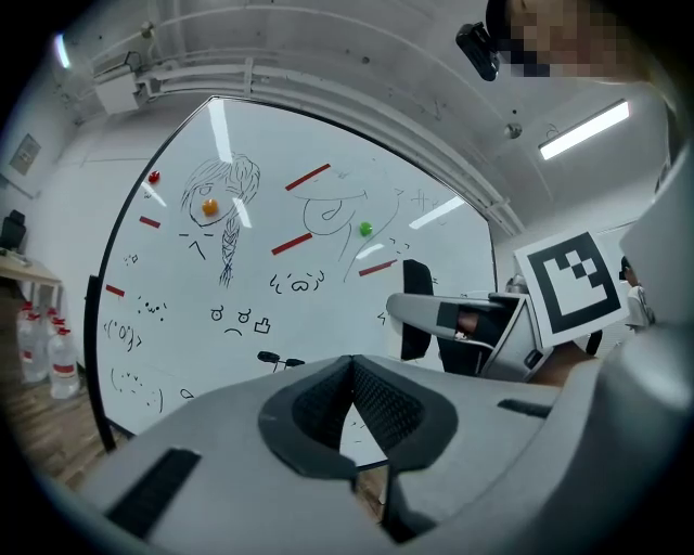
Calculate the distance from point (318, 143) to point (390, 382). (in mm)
487

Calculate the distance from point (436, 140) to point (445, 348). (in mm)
1792

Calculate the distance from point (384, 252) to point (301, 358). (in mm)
274

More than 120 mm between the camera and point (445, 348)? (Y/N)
Y.

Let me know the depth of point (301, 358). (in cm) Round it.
26

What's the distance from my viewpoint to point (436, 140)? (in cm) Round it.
113

